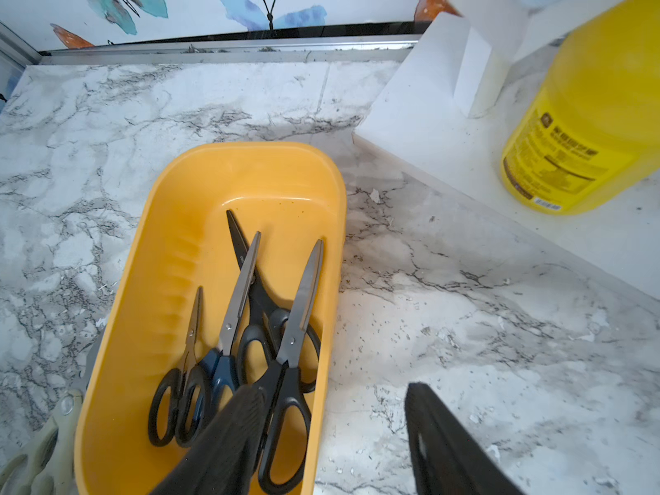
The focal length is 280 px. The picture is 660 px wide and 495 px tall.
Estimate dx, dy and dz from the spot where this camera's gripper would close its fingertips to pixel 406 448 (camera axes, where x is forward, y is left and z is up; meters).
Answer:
(0.100, -0.054, -0.081)

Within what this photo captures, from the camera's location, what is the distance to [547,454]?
0.590 ft

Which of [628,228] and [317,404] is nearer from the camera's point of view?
[317,404]

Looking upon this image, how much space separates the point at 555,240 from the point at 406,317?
11.5 cm

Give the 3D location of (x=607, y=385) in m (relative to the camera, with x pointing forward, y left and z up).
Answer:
(0.183, -0.179, -0.083)

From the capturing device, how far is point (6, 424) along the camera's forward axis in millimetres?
265

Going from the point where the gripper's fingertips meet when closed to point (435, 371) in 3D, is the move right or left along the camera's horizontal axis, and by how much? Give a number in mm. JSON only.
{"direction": "right", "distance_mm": 78}

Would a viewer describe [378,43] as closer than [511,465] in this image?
No

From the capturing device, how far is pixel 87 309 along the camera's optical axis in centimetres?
28.2

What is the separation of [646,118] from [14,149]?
0.636 metres

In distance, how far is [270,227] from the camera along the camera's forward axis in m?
0.255

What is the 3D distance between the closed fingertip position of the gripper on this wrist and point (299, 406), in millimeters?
112

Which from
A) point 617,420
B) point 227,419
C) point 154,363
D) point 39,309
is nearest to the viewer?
point 227,419

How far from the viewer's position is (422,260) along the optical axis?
22.8 cm

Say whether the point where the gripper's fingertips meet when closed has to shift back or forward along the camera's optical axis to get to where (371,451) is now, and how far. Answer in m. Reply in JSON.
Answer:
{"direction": "forward", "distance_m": 0.104}

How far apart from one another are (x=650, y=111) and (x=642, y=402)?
17.0 cm

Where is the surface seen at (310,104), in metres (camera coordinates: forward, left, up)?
(0.294, 0.021, 0.143)

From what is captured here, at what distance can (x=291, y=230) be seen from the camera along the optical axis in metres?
0.250

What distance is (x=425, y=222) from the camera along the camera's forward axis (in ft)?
0.772

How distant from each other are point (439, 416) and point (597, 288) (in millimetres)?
206

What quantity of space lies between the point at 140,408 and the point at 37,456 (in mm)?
132

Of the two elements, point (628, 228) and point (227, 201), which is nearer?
point (628, 228)

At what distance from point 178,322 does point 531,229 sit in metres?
0.290

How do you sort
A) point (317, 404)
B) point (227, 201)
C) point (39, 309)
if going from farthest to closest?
point (39, 309), point (227, 201), point (317, 404)

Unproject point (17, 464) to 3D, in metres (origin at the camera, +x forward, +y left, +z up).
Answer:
(0.244, 0.281, -0.182)

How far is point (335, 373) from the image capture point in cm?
21.8

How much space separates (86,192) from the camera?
32.7cm
